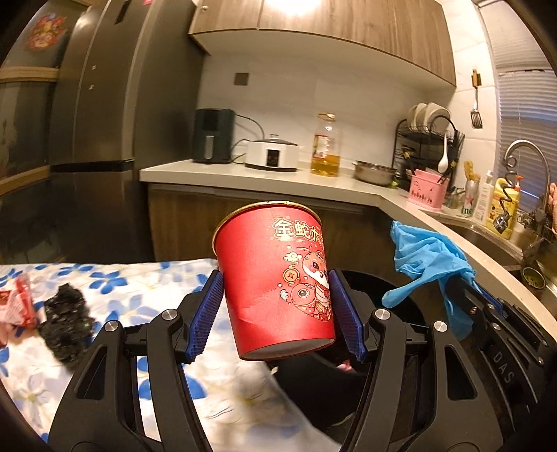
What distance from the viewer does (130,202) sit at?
70.5cm

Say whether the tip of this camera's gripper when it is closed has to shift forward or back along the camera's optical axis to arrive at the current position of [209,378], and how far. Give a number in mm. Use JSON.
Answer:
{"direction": "forward", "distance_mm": 79}

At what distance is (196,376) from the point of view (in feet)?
0.68

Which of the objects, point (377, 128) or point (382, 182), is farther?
point (377, 128)

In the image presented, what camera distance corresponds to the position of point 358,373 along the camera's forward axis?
0.17 m

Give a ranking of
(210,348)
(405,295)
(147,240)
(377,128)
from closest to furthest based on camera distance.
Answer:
(405,295) → (210,348) → (147,240) → (377,128)

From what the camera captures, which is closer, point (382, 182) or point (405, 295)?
point (405, 295)

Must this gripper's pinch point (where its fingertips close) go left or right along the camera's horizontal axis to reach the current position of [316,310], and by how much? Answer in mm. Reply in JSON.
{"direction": "right", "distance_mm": 19}

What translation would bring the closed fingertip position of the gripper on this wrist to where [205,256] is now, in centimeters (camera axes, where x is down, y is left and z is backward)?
(11.8, 30.6, -74.5)

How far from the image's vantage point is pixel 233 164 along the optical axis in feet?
3.56

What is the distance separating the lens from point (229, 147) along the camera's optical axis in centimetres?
107.9

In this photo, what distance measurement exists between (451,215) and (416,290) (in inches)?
16.61

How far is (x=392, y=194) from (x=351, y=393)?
0.83 metres

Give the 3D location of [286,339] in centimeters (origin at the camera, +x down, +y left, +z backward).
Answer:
(5.1, -0.4, -8.2)

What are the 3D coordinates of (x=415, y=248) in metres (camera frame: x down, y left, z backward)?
(0.025, -0.127, -0.164)

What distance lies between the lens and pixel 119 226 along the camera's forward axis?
711 mm

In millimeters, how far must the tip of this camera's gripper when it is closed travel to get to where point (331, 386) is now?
182

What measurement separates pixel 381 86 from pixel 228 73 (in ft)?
3.27

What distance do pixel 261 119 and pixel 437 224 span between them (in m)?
1.09

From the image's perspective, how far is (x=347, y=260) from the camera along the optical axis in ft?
2.82

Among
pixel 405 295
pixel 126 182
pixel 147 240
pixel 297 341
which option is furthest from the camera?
pixel 147 240

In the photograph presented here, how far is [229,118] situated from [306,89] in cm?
50.9

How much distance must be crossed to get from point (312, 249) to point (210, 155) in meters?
1.00

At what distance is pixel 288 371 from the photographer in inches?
9.42

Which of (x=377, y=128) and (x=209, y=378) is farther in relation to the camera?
(x=377, y=128)

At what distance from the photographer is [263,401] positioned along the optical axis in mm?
195

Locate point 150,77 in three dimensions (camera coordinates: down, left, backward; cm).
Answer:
(-59.9, 52.4, -61.2)
